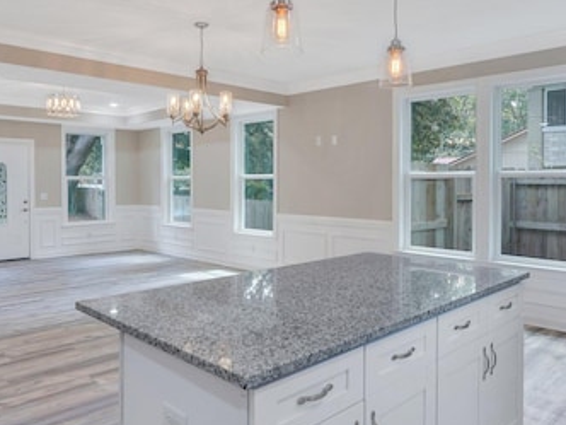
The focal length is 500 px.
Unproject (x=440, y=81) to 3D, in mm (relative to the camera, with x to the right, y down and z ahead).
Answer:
(1631, -1373, 5172)

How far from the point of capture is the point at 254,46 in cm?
471

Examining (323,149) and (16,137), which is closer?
(323,149)

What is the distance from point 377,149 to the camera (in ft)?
18.9

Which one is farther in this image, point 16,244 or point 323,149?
point 16,244

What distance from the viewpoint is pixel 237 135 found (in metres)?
7.64

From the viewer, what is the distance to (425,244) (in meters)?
5.60

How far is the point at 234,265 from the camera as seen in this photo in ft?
25.1

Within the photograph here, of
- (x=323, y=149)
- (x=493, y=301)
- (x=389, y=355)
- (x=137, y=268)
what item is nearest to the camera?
(x=389, y=355)

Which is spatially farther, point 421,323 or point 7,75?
point 7,75

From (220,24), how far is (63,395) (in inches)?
115

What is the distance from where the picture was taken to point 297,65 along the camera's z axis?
5.54 metres

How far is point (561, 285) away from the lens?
453 centimetres

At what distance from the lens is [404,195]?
562cm

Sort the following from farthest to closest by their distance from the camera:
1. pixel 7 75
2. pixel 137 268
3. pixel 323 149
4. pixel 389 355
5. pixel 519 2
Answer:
pixel 137 268, pixel 323 149, pixel 7 75, pixel 519 2, pixel 389 355

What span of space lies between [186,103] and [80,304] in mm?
2892

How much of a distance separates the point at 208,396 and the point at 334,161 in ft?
16.6

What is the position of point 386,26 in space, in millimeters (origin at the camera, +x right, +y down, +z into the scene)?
(864, -1571, 4150)

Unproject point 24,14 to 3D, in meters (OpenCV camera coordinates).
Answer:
(-2.00, -1.53, 3.70)

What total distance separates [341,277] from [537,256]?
314 cm

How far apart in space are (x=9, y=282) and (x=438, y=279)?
590 cm

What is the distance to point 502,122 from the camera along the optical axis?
4.89m

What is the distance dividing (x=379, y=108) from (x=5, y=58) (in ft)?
12.6
